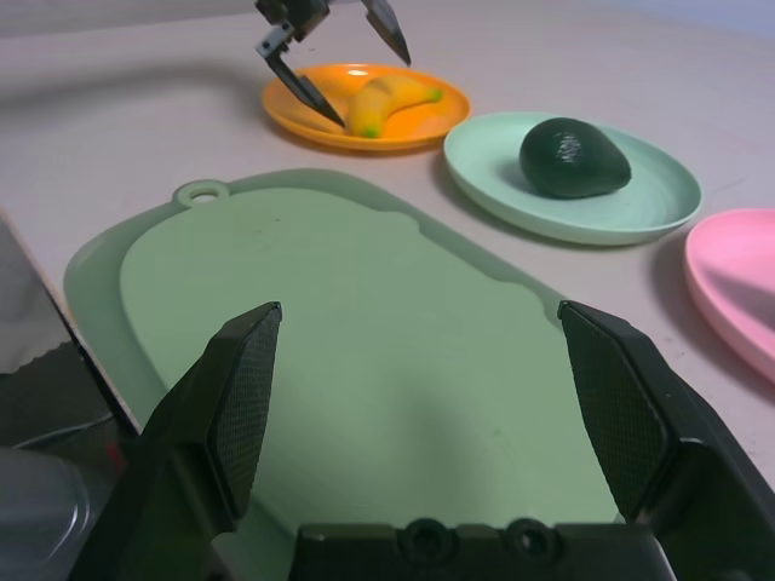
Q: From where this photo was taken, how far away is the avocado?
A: From the viewpoint of this photo, the avocado is 0.315 metres away.
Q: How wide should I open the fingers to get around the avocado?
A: The avocado is approximately 0.072 metres in width.
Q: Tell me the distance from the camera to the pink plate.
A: Seen from the camera, the pink plate lies at a depth of 0.310 metres.
